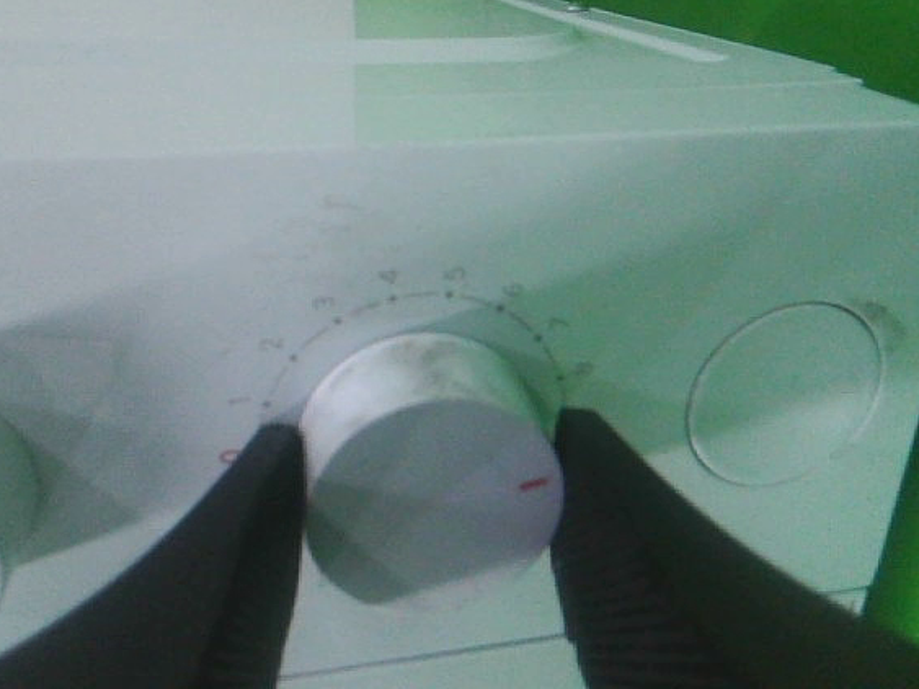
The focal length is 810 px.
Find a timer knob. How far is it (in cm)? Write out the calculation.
Position in the image: (436, 475)
Opposite edges: (427, 333), (439, 607)
Size in the image = √((439 - 427)² + (607 - 333)²) = 274 px
True size ≈ 3.9 cm
Distance = focal length · true size / size in the image = 810 · 3.9 / 274 = 11.5 cm
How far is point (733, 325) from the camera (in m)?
0.13
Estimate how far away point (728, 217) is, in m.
0.12
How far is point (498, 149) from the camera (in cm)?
11.1
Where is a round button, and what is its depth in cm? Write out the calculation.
Position in the image: (785, 394)
Opposite edges: (704, 461), (865, 323)
Size in the image = √((865 - 704)² + (461 - 323)²) = 212 px
True size ≈ 3.4 cm
Distance = focal length · true size / size in the image = 810 · 3.4 / 212 = 13.0 cm
